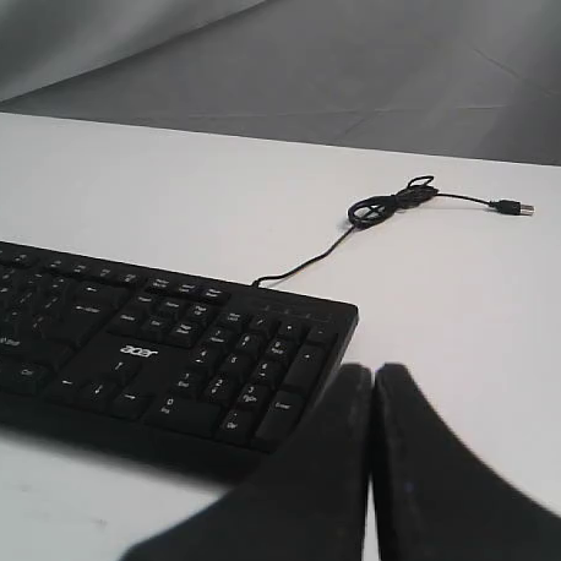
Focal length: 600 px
- I need the distance from the fingertips to the keyboard @ (157, 355).
[a] 26.5 cm
[b] 40.5 cm
[c] 17.3 cm
[d] 62.1 cm
- a
